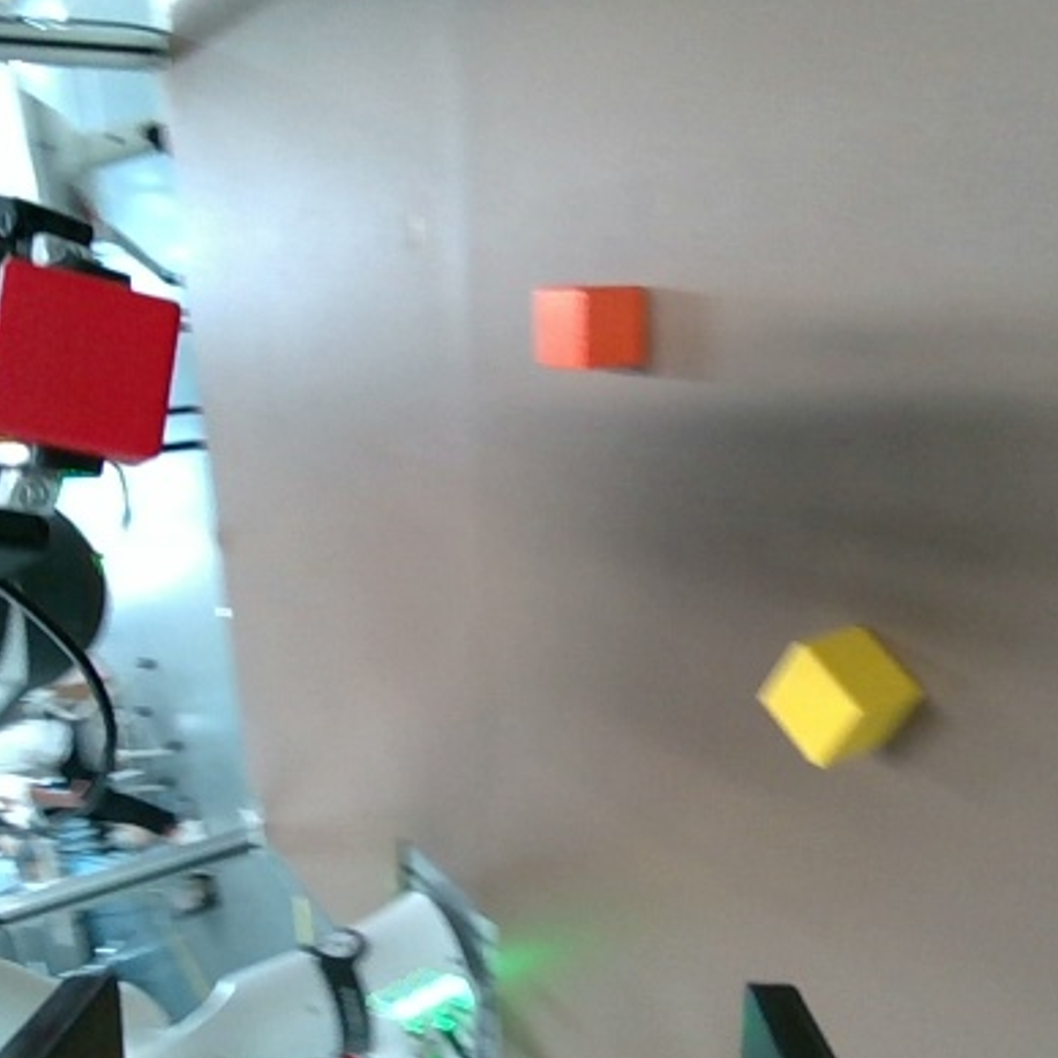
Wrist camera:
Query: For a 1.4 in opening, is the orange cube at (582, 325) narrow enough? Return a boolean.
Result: false
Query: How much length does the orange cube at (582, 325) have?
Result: It's about 2.8 in long.
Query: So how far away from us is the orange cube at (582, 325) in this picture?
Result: Roughly 26.0 in.
